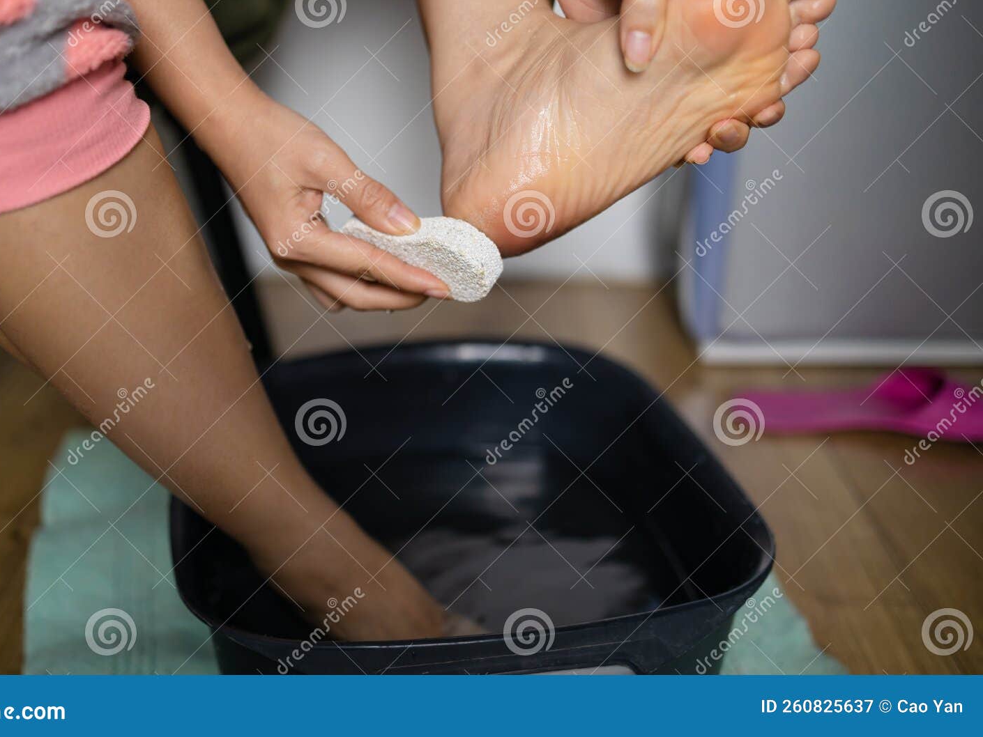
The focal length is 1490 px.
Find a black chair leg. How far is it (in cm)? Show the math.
Location: (227, 249)
Endpoints: (189, 137), (265, 364)
Span in the image = √((265 − 189)² + (364 − 137)²) = 239 px
Real span ≈ 17.0 cm
Depth = focal length × real span ÷ span in the image = 1490 × 17.0 ÷ 239 = 106.0 cm
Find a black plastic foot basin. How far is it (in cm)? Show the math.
Location: (497, 516)
Endpoints: (176, 507), (765, 525)
Span in the image = √((765 − 176)² + (525 − 507)²) = 589 px
Real span ≈ 35.7 cm
Depth = focal length × real span ÷ span in the image = 1490 × 35.7 ÷ 589 = 90.3 cm
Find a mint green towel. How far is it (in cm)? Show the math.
Location: (152, 624)
Endpoints: (29, 563), (838, 663)
Span in the image = √((838 − 29)² + (663 − 563)²) = 815 px
Real span ≈ 49.4 cm
Depth = focal length × real span ÷ span in the image = 1490 × 49.4 ÷ 815 = 90.3 cm
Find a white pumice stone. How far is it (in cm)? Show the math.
Location: (442, 253)
Endpoints: (345, 223), (501, 272)
Span in the image = √((501 − 345)² + (272 − 223)²) = 164 px
Real span ≈ 8.2 cm
Depth = focal length × real span ÷ span in the image = 1490 × 8.2 ÷ 164 = 74.5 cm
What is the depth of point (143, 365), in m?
0.675
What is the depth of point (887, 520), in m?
0.953
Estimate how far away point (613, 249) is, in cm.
128.8
